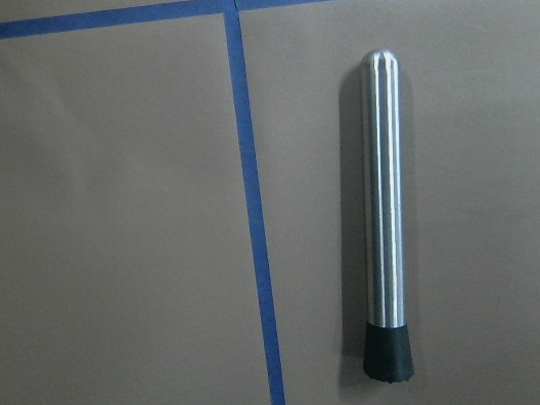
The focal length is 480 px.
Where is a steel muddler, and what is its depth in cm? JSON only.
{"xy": [389, 223], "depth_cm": 29.9}
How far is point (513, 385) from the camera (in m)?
0.335
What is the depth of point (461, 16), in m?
0.304
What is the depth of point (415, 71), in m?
0.307
